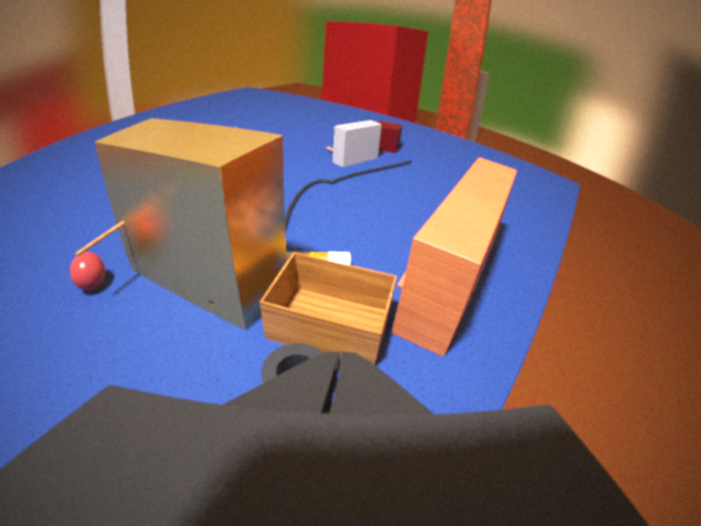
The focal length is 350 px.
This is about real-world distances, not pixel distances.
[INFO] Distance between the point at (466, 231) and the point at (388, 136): 47 cm
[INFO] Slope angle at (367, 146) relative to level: 90 deg
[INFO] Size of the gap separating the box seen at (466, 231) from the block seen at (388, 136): 28 cm
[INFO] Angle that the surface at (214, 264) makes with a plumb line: 0 deg
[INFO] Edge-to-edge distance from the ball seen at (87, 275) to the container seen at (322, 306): 20 cm
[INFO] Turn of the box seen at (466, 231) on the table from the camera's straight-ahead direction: 27 deg
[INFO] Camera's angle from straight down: 52 deg
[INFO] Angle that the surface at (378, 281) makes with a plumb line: 0 deg
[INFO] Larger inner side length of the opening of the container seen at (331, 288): 9 cm
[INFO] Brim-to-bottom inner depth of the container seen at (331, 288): 4 cm
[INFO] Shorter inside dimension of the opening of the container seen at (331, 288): 7 cm
